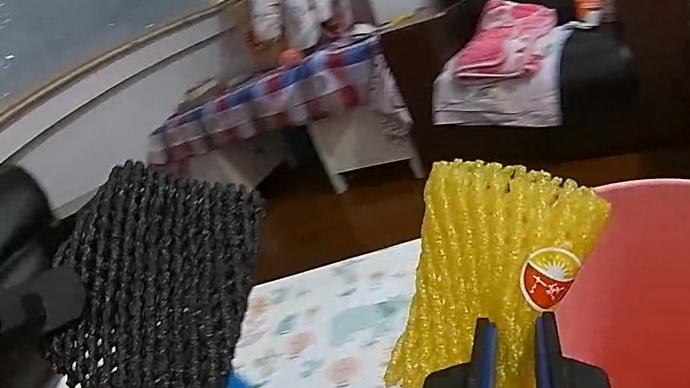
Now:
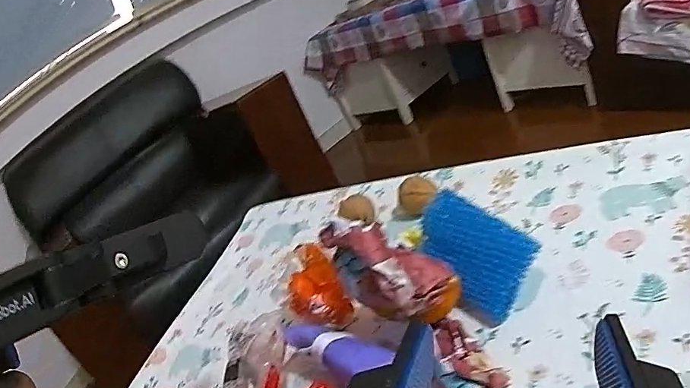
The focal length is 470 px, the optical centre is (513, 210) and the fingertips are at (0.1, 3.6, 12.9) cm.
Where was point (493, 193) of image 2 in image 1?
[249, 322]
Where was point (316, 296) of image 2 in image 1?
out of view
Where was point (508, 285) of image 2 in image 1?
out of view
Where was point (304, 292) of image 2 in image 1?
out of view
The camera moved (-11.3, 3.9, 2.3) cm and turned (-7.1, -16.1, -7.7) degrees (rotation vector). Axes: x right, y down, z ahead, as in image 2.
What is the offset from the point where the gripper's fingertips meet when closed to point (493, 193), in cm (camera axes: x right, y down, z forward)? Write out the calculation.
Match in image 1: (249, 322)
Lens distortion: too large to triangulate
Depth by eye ≈ 38.9 cm
Right of the camera = (x − centre x) × depth ÷ focal length = (493 − 513) × 38.9 ÷ 470 = -1.7 cm
Down from the camera = (y − centre y) × depth ÷ focal length = (193 − 210) × 38.9 ÷ 470 = -1.4 cm
From the fingertips = (right, down, depth) − fingertips = (-1.7, -1.4, 38.9) − (0.1, 3.6, 12.9) = (-1.8, -5.0, 26.0) cm
Is that point where the fingertips would close? no
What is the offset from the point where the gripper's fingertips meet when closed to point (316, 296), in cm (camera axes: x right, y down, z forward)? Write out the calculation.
Match in image 1: out of view, so can't triangulate
Depth by eye ≈ 28.1 cm
Right of the camera ≈ -12.7 cm
Down from the camera ≈ 5.6 cm
From the fingertips = (right, down, depth) − fingertips = (-12.7, 5.6, 28.1) − (0.1, 3.6, 12.9) = (-12.8, 2.0, 15.2) cm
Is that point where the fingertips would close? no
